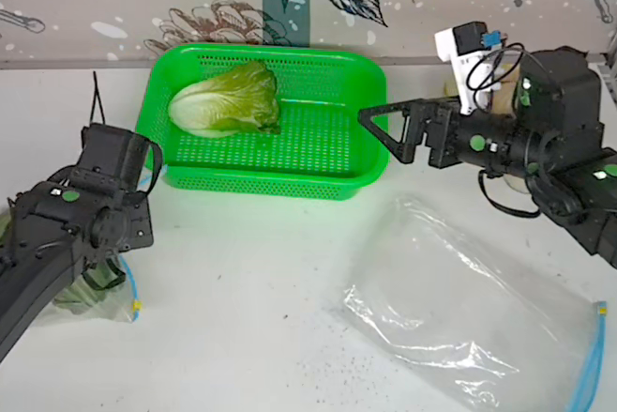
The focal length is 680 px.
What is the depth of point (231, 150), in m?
1.104
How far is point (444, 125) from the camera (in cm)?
66.6
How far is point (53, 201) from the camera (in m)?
0.610
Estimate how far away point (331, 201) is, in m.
1.025
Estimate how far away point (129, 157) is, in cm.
69.2
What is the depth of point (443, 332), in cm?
90.7
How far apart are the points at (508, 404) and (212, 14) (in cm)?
77.0
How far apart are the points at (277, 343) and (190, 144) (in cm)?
35.8
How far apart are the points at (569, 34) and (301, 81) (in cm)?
49.6
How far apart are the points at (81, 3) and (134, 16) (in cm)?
9.5
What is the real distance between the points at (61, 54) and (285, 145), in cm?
46.5
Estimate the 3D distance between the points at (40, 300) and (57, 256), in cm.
3.7
